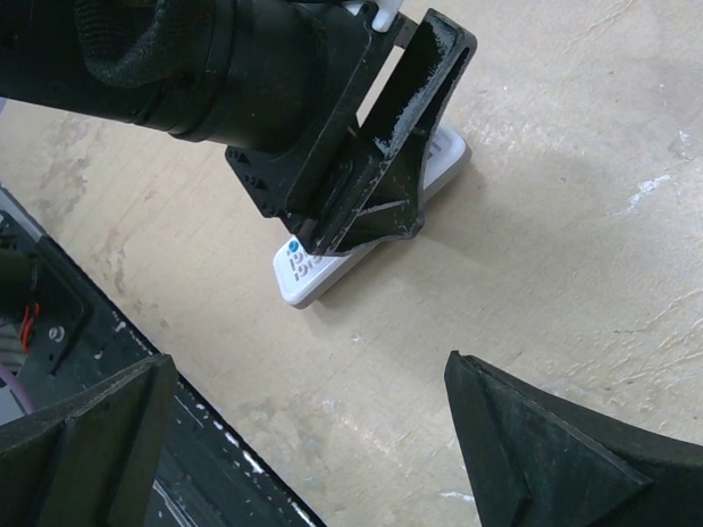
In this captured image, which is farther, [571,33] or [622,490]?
[571,33]

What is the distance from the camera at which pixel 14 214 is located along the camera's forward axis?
506 millimetres

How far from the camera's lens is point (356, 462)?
273mm

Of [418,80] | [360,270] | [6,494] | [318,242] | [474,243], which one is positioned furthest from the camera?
[360,270]

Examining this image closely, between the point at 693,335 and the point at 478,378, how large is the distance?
0.491 ft

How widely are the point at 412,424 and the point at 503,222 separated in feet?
0.39

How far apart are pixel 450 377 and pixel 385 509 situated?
0.488 ft

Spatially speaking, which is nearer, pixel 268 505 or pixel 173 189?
pixel 268 505

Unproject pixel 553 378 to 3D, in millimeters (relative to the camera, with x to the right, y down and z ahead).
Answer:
(95, 55, 239)

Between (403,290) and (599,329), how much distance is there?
0.10 m

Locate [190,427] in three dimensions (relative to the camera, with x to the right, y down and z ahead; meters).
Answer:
(-0.111, 0.112, 0.328)

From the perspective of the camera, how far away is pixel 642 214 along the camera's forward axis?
23.8cm

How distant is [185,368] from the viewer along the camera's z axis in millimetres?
346

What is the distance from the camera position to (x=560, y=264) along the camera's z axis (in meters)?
0.25

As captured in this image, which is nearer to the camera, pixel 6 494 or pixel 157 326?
pixel 6 494

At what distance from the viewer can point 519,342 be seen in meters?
0.25

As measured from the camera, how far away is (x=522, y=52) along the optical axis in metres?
0.28

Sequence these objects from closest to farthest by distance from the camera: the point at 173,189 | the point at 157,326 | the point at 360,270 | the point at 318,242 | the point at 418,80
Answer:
the point at 418,80 → the point at 318,242 → the point at 360,270 → the point at 157,326 → the point at 173,189

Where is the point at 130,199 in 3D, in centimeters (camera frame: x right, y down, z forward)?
(-19.5, -5.6, 42.0)

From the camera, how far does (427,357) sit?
0.27 metres

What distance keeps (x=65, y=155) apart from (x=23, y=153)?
0.09 meters

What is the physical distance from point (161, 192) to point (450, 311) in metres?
0.26

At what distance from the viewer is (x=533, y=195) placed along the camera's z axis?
0.864 feet
